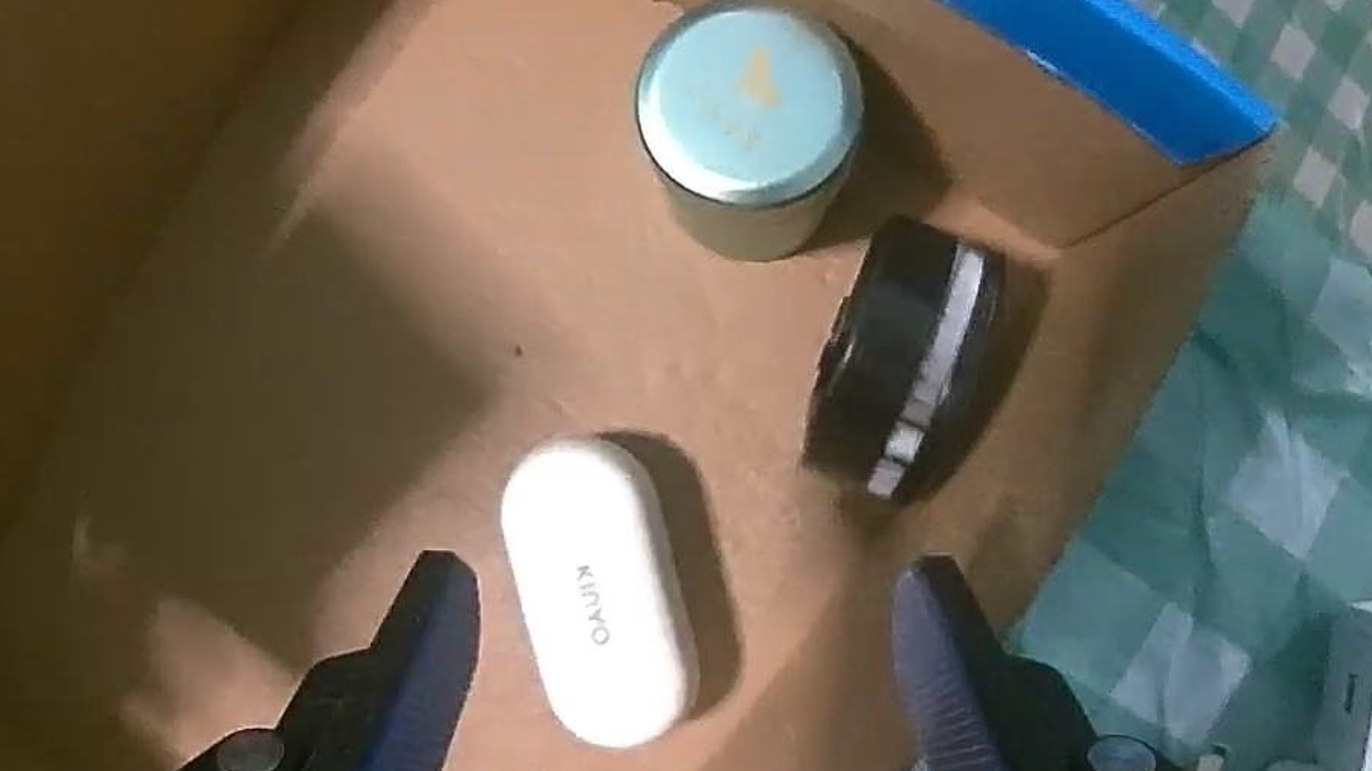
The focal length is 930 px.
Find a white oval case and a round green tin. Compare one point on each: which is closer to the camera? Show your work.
White oval case: pixel (598, 609), depth ≈ 20.1 cm
Round green tin: pixel (749, 126), depth ≈ 17.0 cm
Compare the depths: 17.0 < 20.1
Closer to the camera: round green tin
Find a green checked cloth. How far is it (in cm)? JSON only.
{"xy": [1328, 455], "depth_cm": 21.3}
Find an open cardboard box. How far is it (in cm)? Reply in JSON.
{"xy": [12, 334], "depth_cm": 21.0}
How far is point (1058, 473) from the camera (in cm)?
13.3
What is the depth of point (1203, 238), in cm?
12.5
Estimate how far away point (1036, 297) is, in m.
0.217
